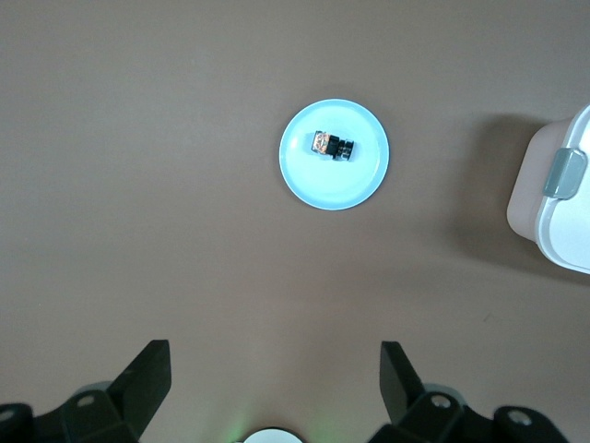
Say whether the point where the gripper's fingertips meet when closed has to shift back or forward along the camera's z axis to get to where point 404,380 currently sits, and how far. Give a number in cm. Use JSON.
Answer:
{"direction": "back", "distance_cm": 4.7}

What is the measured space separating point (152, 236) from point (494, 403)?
2.390ft

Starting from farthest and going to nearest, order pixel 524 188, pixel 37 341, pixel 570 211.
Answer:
pixel 37 341 > pixel 524 188 > pixel 570 211

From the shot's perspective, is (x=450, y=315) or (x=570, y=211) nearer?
(x=570, y=211)

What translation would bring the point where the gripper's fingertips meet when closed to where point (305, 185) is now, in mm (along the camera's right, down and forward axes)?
(24, -133, 465)

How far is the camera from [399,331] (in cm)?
67.1

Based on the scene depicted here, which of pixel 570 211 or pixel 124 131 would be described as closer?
pixel 570 211

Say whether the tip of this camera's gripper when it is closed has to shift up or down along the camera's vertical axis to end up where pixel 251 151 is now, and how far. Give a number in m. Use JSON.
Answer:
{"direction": "up", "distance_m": 0.192}

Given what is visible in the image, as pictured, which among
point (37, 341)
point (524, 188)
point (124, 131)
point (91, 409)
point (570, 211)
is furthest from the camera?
point (37, 341)

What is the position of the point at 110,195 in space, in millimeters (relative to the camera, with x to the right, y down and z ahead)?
(-347, -56, 657)

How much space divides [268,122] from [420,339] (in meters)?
0.487

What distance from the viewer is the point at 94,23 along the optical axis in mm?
609

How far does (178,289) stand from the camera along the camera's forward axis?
0.680m

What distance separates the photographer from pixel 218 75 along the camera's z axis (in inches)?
24.13

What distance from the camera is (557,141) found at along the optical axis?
1.644 ft

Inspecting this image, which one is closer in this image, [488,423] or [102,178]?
[488,423]

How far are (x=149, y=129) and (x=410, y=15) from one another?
48.5cm

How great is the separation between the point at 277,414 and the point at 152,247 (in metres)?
0.413

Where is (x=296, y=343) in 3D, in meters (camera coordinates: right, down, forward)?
(-0.003, 0.227, 0.686)

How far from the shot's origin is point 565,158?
456 mm

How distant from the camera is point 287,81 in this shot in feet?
1.997

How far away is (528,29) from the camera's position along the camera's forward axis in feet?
1.893

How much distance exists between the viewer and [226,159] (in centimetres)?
63.6

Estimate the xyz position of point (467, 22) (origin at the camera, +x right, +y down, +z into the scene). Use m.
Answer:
(0.278, -0.332, 0.580)

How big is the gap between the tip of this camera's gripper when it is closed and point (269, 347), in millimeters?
556

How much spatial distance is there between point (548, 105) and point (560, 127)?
0.364 ft

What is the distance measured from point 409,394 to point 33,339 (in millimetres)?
842
